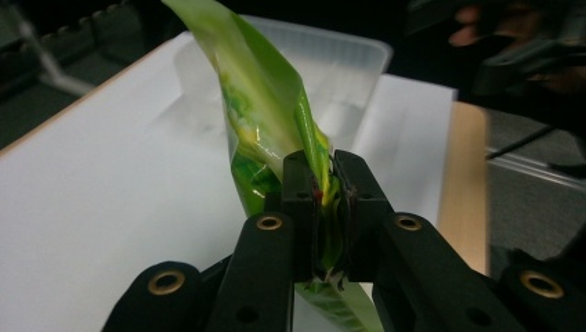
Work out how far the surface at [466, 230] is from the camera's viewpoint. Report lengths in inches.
Depth: 12.7 in.
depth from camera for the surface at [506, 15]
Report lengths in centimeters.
The surface at [506, 15] sits about 24.0 cm away.
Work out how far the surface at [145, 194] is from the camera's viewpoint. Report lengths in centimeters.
I'd say 33.2 cm.
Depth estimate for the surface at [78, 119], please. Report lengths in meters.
About 0.415 m from the camera.
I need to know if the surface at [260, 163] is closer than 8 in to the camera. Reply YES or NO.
YES.
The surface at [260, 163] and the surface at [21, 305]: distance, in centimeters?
Somewhere around 27.7 cm.
